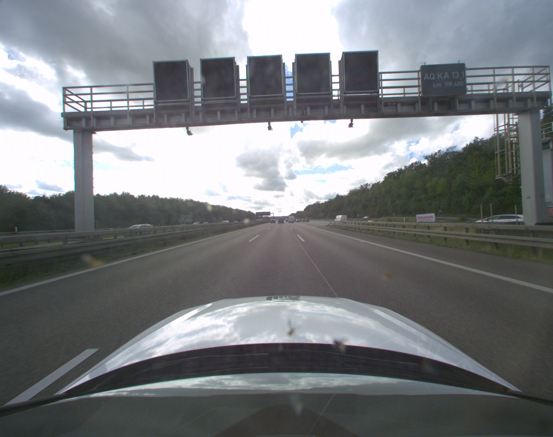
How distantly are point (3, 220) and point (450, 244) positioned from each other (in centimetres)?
6410

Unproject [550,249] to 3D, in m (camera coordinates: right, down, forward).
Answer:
(9.60, 1.13, 7.36)

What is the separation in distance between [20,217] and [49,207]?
4.76 metres

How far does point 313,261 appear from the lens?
24.2 feet

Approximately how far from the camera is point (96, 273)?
20.4 ft

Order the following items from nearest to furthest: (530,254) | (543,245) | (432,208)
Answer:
(543,245)
(530,254)
(432,208)

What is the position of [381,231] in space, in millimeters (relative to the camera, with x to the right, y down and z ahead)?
(9548, 1313, 19481)

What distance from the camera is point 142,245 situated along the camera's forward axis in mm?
11258

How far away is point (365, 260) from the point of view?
736cm

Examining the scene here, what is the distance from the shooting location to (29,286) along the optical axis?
16.5 feet

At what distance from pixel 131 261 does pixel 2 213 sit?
5220 centimetres

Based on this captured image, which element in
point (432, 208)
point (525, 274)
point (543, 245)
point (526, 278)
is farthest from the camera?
point (432, 208)

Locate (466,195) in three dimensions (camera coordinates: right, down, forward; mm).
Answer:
(47689, -5515, 52955)

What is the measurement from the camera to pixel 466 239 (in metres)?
9.72

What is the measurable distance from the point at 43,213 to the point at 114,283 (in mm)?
56768

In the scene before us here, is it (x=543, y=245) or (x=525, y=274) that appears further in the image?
(x=543, y=245)

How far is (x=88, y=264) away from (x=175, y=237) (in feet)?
24.4

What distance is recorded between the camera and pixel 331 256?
830 centimetres

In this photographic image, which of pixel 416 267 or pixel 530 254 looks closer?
pixel 416 267

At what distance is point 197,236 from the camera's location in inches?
734

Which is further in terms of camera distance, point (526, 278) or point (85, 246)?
point (85, 246)

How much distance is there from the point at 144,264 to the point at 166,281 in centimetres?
284

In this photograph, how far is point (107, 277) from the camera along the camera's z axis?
222 inches
